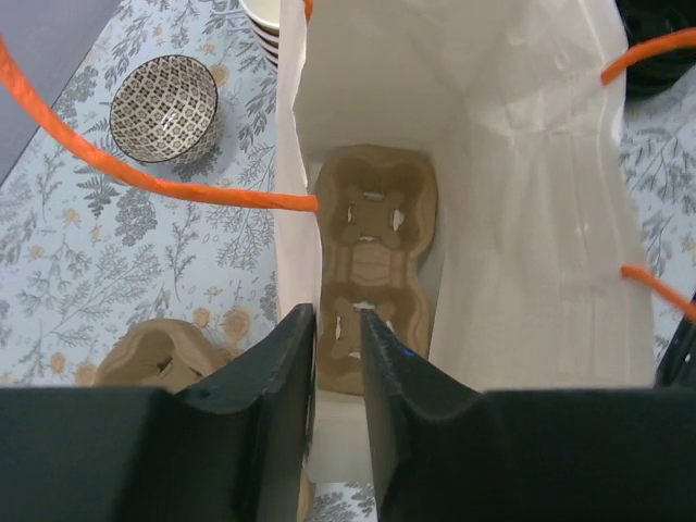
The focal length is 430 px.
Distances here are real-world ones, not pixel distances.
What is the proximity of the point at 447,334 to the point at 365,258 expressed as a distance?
0.094 metres

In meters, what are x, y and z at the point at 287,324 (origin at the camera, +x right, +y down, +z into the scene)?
(-0.015, 0.017, 0.120)

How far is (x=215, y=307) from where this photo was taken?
43.6 centimetres

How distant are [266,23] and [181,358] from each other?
26.8 centimetres

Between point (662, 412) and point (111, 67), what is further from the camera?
point (111, 67)

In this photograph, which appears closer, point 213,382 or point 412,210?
point 213,382

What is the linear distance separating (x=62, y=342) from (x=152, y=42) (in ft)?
1.194

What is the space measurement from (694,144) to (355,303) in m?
0.341

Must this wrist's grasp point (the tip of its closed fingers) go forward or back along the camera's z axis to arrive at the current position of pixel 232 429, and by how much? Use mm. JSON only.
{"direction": "back", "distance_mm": 106}

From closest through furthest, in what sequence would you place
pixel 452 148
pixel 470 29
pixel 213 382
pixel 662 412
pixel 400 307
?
pixel 662 412, pixel 213 382, pixel 470 29, pixel 452 148, pixel 400 307

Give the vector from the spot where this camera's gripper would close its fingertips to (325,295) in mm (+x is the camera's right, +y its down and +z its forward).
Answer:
(-10, 8, 215)

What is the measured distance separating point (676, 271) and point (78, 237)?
23.70 inches

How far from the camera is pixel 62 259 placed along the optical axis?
1.572 feet

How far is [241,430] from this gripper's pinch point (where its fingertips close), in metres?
0.106

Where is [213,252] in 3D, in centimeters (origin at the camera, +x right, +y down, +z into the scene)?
(-13.2, -1.3, 44.7)

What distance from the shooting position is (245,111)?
47.0 centimetres

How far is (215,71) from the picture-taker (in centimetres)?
48.6

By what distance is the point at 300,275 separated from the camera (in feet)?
0.501

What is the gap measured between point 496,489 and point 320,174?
0.363 m

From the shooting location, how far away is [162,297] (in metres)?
0.448

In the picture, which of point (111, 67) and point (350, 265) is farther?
point (111, 67)

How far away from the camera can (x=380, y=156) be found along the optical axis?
0.368 metres

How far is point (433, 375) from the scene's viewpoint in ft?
0.277

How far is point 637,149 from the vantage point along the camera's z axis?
0.390 meters

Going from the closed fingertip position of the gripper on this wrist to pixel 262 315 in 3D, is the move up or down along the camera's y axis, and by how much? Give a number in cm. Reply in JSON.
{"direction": "down", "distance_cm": 3.3}

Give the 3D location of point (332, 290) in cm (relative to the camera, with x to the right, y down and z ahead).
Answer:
(-0.6, 2.2, 36.5)

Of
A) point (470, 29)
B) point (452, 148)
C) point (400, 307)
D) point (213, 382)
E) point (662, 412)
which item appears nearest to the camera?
point (662, 412)
